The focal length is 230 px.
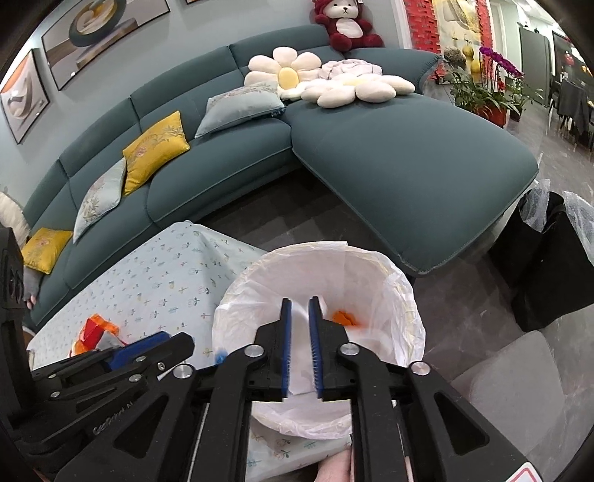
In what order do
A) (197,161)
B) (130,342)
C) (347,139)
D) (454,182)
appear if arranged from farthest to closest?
(197,161) > (347,139) > (454,182) > (130,342)

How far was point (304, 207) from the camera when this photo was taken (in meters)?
1.106

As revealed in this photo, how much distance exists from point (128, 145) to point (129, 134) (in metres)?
0.081

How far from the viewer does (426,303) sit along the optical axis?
670 mm

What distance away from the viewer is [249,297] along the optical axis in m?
0.323

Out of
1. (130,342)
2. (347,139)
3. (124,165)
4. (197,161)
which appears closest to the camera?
(130,342)

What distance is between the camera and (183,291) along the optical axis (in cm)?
36.8

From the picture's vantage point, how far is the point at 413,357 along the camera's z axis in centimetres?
19.8

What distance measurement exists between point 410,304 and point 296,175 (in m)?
1.163

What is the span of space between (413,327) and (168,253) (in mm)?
478

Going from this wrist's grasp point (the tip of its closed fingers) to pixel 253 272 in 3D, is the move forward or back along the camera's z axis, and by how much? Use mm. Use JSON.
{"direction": "forward", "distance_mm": 195}

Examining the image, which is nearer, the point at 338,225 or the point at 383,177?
the point at 383,177

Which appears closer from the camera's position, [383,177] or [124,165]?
[383,177]

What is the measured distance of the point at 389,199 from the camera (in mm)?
479

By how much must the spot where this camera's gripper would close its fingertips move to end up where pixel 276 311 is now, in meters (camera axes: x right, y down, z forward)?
(-0.039, 0.067, 0.247)

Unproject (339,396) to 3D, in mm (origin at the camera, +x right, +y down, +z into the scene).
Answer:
(14, 49, 64)

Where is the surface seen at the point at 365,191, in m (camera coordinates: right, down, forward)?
(0.165, -0.143, 0.537)

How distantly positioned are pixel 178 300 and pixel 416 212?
19.36 inches

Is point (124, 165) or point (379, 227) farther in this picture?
point (124, 165)

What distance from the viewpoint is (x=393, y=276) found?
263 mm

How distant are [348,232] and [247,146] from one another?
1.801 feet

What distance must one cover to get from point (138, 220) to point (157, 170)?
290 mm

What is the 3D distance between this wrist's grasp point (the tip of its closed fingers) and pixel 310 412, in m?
0.210

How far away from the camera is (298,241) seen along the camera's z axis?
977 millimetres

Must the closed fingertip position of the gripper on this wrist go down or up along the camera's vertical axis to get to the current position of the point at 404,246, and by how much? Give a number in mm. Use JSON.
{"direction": "up", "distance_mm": 42}

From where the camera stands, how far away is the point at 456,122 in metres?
0.561

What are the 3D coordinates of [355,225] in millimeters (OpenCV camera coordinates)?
(242, -101, 954)
